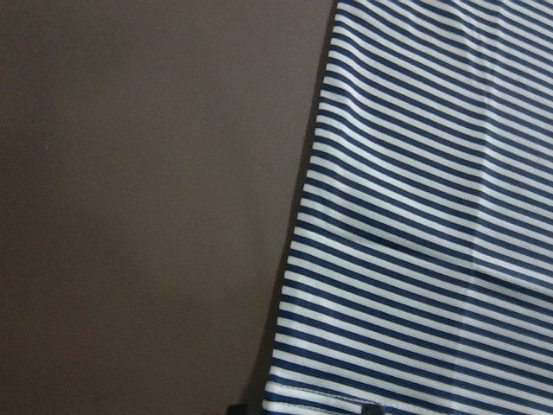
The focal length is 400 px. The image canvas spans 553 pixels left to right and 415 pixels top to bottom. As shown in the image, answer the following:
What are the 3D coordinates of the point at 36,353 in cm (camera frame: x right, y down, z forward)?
(-9.3, 5.5, 15.5)

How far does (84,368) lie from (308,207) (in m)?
0.111

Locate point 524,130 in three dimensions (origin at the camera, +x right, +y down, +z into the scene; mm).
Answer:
(129, -42, 209)

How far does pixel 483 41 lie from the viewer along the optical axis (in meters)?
0.210

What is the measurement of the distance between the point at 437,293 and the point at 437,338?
20mm

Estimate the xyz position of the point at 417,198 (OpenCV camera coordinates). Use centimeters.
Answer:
(6.7, -0.5, 19.2)

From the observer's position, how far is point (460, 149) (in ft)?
0.658

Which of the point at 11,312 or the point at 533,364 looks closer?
the point at 11,312

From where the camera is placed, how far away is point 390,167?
0.191 metres

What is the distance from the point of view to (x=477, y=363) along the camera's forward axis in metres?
0.187

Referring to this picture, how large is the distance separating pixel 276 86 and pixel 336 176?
49mm

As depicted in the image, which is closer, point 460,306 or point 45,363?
point 45,363

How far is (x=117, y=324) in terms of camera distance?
0.161 m

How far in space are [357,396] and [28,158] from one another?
16.7cm

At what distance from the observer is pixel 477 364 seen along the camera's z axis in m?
0.187

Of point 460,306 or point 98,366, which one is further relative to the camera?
point 460,306

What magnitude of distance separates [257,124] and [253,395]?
0.116m

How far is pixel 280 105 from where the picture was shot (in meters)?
0.182

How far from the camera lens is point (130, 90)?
17.1 centimetres

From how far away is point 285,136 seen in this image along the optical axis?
0.595 feet
